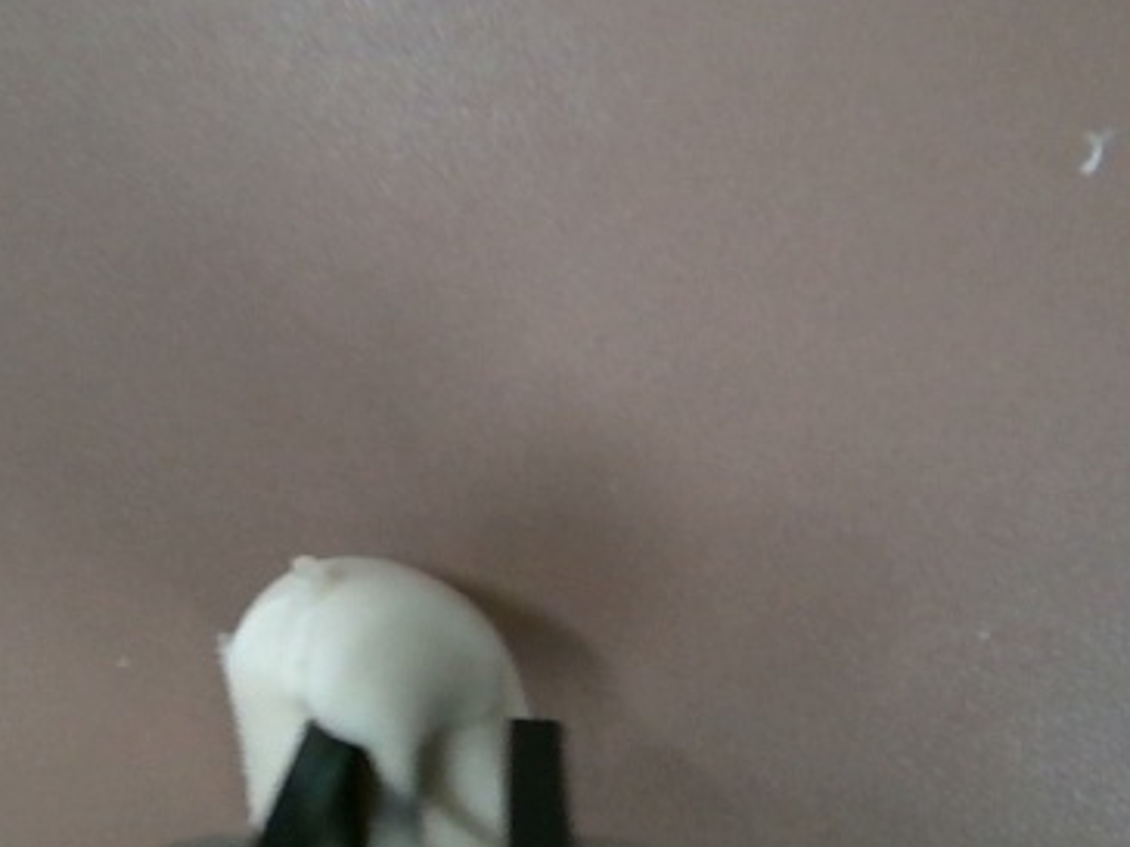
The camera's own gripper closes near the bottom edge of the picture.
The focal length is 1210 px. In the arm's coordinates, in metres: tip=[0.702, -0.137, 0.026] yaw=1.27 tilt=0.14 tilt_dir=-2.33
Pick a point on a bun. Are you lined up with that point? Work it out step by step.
Bun: pixel (377, 696)
Spot straight below the gripper: (427, 837)
Error right in the picture ≈ -0.003 m
Error up in the picture ≈ 0.023 m
Picture right, in the arm's axes = (cos(yaw), sin(yaw)) = (cos(1.27), sin(1.27)) = (0.296, 0.955)
Picture up, in the arm's axes = (-sin(yaw), cos(yaw)) = (-0.955, 0.296)
Move = error right · picture right + error up · picture up = -0.003 · (0.296, 0.955) + 0.023 · (-0.955, 0.296) = (-0.023, 0.004) m
Target = tip + move = (0.702, -0.137) + (-0.023, 0.004) = (0.679, -0.133) m
Length of the move = √((-0.023)² + 0.004²) = 0.023 m
Lined up (within 0.02 m)? 0.023 ≥ 0.02, so no
